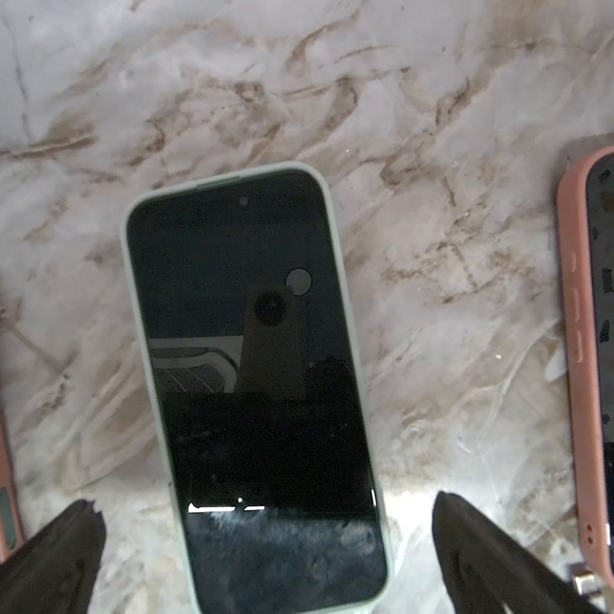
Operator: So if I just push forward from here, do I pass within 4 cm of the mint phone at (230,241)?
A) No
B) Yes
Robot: A
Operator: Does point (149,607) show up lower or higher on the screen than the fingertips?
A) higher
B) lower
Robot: B
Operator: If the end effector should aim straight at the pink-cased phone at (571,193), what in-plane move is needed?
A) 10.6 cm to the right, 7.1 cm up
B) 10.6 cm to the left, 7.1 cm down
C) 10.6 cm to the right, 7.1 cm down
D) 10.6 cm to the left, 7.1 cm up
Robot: A
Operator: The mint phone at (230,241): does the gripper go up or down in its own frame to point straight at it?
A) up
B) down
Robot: A
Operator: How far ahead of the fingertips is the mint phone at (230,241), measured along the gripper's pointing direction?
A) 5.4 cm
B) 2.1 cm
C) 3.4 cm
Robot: A
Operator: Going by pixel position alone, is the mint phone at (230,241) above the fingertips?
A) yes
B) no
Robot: A
